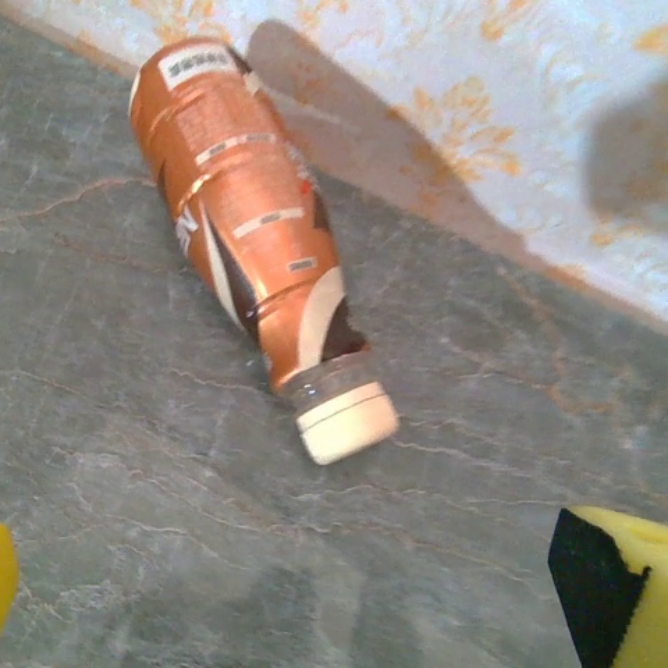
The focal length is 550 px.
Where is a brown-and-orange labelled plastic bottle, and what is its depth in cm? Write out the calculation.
Location: (240, 191)
Opposite edges: (178, 42), (346, 456)
Apparent size = sqrt((346 - 178)**2 + (456 - 42)**2) = 447 px
Actual size ~ 16.3 cm
Depth = focal length * actual size / apparent size = 550 * 16.3 / 447 = 20.1 cm
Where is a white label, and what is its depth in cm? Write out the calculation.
Location: (202, 59)
Opposite edges: (161, 73), (229, 55)
Apparent size = sqrt((229 - 161)**2 + (73 - 55)**2) = 70 px
Actual size ~ 2.6 cm
Depth = focal length * actual size / apparent size = 550 * 2.6 / 70 = 20.4 cm
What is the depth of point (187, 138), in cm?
19.5
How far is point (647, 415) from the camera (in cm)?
20.9
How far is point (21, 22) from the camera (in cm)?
31.3
